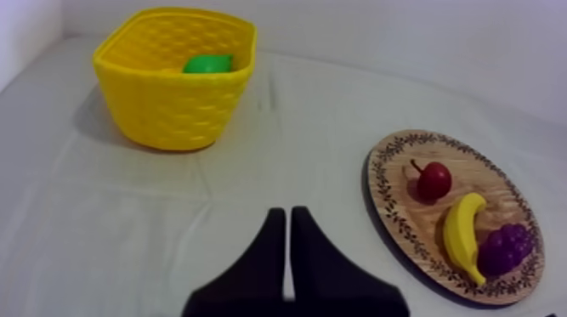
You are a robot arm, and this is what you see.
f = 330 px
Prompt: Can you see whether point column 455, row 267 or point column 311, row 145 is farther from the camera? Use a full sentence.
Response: Comparing point column 311, row 145 and point column 455, row 267, the more distant object is point column 311, row 145.

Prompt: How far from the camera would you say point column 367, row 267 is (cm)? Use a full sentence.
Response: Along the camera's viewing axis, point column 367, row 267 is 33.0 cm out.

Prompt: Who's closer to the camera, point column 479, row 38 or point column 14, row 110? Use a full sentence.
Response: From the camera's viewpoint, the closer of point column 479, row 38 and point column 14, row 110 is point column 14, row 110.

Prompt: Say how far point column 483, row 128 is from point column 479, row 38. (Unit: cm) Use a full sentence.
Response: distance from point column 483, row 128 to point column 479, row 38 is roughly 23.3 cm

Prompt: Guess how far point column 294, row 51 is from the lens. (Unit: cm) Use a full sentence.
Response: Point column 294, row 51 appears at a camera distance of 69.0 cm.

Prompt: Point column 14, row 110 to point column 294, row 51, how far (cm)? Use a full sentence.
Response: The distance from point column 14, row 110 to point column 294, row 51 is 57.0 cm.

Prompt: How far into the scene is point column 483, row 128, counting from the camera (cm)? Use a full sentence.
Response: Point column 483, row 128 has a depth from the camera of 65.5 cm.

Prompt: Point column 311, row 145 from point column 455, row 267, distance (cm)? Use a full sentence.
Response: Going straight from point column 311, row 145 to point column 455, row 267 covers 26.0 cm.

